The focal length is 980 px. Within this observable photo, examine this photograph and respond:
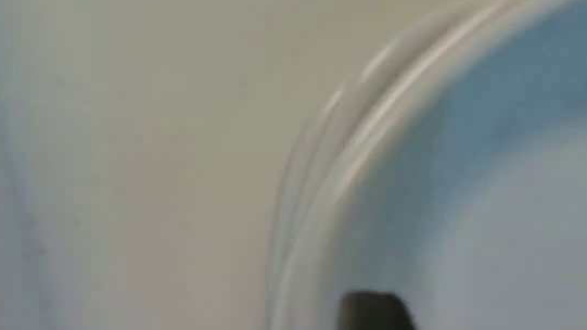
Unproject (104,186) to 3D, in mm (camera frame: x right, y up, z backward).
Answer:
(-39, -4, -202)

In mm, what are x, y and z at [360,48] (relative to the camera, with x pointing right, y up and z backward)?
(14, 25, -209)

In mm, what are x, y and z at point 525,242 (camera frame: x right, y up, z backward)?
(49, -16, -214)

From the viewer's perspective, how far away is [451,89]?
0.200 metres

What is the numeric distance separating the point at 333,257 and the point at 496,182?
38 mm

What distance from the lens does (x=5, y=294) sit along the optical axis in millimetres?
198

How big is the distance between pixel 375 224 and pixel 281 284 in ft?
0.076

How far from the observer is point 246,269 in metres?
0.210

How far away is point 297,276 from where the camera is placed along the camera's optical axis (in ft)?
0.669

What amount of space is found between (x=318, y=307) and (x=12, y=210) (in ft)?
0.215

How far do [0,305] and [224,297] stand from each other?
0.046m

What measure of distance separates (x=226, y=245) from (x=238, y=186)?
0.51 inches

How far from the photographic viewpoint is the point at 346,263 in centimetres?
20.4

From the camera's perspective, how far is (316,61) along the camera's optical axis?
208 millimetres

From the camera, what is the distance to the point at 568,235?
216 mm

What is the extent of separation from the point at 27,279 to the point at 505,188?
101mm

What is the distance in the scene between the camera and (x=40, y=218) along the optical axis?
0.199 meters

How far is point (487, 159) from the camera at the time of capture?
209 mm
